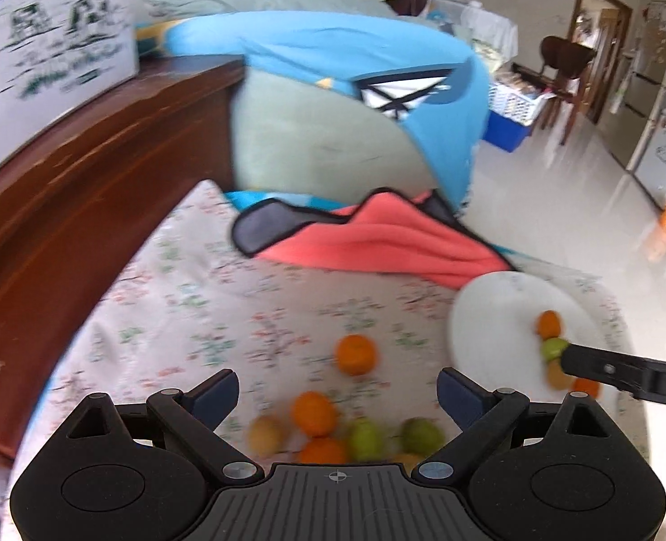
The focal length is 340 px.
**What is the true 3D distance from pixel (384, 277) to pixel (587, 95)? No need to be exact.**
about 464 centimeters

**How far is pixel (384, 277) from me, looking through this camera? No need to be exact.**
about 34 centimeters

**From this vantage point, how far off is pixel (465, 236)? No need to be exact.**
about 35 centimeters

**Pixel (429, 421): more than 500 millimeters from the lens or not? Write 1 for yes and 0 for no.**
0

